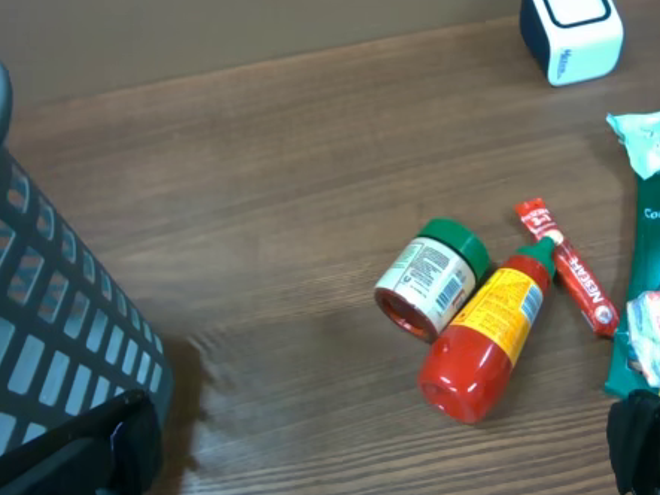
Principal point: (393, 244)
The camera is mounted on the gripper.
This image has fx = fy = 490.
Question: Determine where the green lid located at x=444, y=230 lies with respect to the gripper's fingertips, reporting x, y, z in m with camera axes x forward, y left, z up.
Answer: [0.303, -0.045, 0.045]

